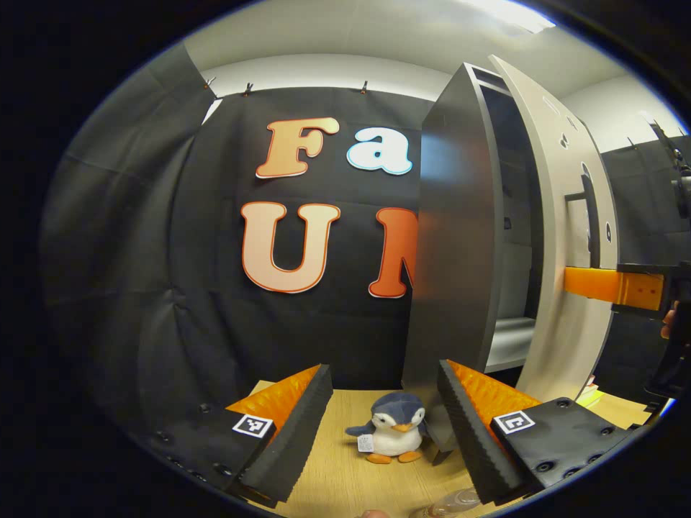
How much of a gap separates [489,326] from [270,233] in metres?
0.641

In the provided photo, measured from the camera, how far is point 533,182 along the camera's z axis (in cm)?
51.0

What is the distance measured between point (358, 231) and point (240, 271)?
0.407 metres

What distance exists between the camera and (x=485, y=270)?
0.242 metres

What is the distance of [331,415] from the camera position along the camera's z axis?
498 mm

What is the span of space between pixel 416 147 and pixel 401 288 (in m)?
0.585

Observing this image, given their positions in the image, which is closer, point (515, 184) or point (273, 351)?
point (515, 184)

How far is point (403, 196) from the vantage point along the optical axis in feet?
2.320

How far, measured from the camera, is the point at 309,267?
67.9 centimetres

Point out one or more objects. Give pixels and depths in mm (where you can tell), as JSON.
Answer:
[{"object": "wooden table", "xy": [353, 475]}, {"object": "bottle", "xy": [450, 502]}, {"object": "plush penguin", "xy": [392, 428], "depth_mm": 289}]

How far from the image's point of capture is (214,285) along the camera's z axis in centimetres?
69.2

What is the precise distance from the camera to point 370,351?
0.662 metres

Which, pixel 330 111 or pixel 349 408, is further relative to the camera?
pixel 330 111

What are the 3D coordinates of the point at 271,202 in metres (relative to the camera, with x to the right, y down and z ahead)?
(-0.244, -0.204, 0.696)

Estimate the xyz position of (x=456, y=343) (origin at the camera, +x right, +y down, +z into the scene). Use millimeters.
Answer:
(158, 142, 286)

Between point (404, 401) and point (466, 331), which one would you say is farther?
point (404, 401)

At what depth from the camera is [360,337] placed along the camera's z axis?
2.179 ft

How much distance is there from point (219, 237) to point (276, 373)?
55.2cm
